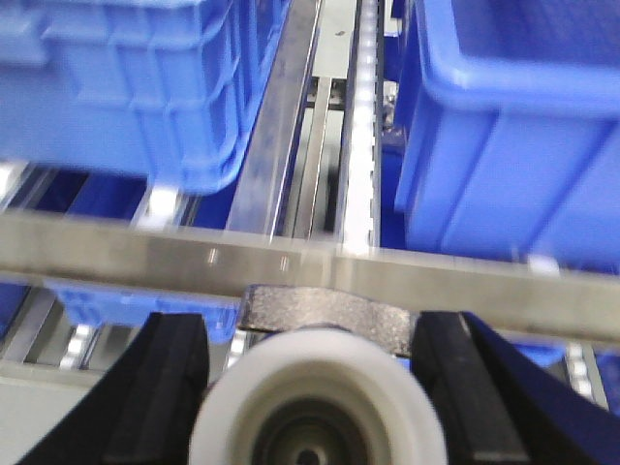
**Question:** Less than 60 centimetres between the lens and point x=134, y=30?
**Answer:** yes

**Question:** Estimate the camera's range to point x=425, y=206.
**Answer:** 36 centimetres

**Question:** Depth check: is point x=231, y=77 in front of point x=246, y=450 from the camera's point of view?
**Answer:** no

